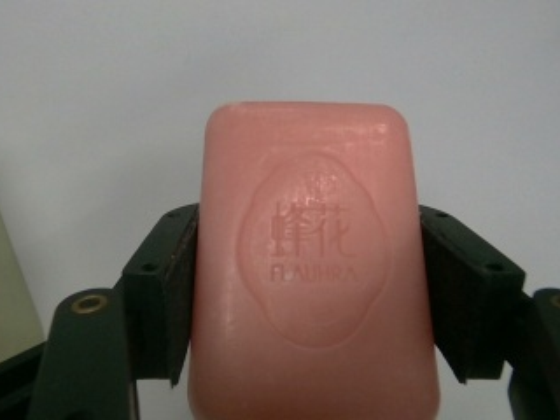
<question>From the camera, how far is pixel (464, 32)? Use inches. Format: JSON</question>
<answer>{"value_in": 9.4}</answer>
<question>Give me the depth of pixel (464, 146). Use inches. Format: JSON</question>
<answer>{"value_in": 8.0}</answer>
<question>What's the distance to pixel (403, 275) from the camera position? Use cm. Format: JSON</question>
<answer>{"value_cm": 7.3}</answer>
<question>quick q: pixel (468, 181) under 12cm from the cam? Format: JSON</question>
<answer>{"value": false}</answer>
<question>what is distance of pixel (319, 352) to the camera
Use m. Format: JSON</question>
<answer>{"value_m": 0.068}</answer>
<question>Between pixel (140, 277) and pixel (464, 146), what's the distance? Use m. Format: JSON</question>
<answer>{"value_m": 0.191}</answer>
